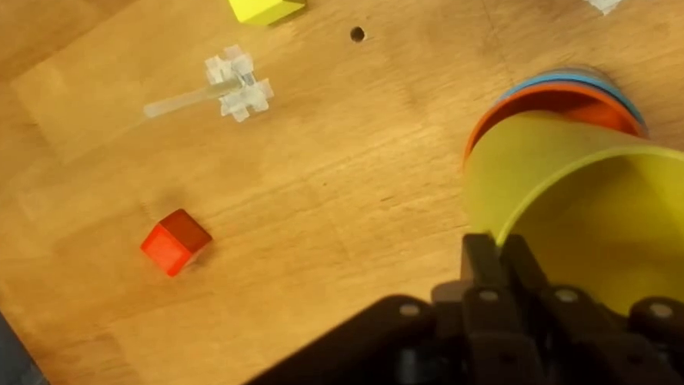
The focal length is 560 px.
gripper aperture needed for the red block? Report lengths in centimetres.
About 4.7 centimeters
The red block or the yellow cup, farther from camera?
The red block
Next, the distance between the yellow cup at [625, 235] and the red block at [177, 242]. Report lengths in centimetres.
About 34.3 centimeters
